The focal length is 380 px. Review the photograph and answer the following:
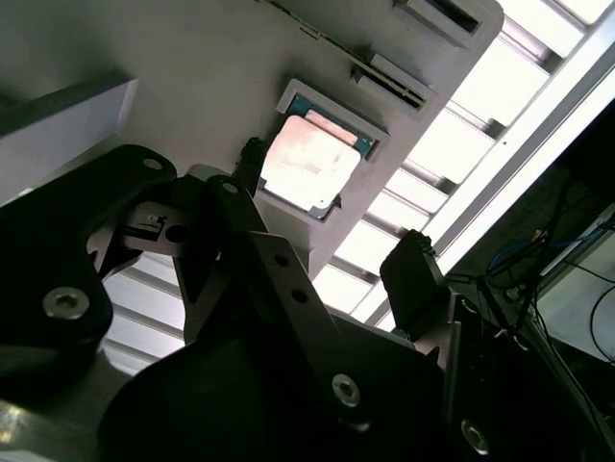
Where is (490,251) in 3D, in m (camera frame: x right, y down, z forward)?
(0.611, 0.075, 1.255)

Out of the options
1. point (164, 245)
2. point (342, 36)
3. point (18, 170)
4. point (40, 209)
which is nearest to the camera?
point (40, 209)

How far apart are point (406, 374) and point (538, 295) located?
1.31 m

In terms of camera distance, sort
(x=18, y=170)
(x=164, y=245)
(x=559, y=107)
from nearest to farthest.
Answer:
1. (x=164, y=245)
2. (x=18, y=170)
3. (x=559, y=107)

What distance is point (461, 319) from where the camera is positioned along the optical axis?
4.23 inches

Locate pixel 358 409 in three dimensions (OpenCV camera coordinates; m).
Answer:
(0.009, 0.029, 0.062)

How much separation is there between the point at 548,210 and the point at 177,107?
4.141 feet

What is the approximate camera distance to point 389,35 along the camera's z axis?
178mm

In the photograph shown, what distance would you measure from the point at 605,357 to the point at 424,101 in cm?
158.4

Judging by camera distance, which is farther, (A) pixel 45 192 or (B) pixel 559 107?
(B) pixel 559 107

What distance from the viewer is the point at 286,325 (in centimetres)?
7.2

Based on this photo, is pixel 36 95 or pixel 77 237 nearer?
pixel 77 237

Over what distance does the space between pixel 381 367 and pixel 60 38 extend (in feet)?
0.69

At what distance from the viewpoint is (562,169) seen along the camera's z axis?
1.09 meters

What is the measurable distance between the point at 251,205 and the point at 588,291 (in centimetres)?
137.3

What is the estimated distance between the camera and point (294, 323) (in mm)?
72

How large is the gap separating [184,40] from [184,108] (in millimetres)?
32

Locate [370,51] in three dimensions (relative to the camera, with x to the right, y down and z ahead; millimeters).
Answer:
(31, -85, 182)

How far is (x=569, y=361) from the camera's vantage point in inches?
57.03

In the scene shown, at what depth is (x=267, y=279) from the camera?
0.265 feet

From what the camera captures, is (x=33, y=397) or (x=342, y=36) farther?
(x=342, y=36)

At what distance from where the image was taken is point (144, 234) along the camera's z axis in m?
0.10

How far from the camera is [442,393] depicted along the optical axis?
2.99 inches
